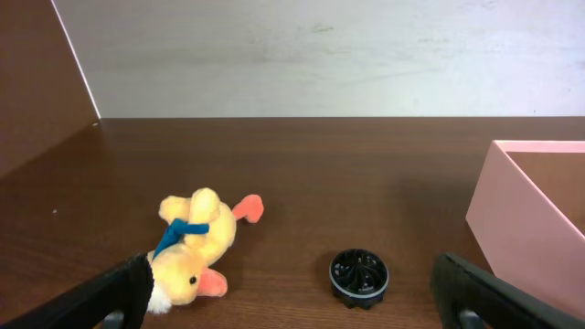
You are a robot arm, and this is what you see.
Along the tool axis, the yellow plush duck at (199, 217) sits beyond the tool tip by 0.156 m.
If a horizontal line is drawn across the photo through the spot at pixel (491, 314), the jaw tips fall above it.
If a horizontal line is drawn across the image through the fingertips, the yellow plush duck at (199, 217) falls above it.
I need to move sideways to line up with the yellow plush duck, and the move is 0.088 m to the left.
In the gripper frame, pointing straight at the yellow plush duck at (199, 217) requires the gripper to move down.
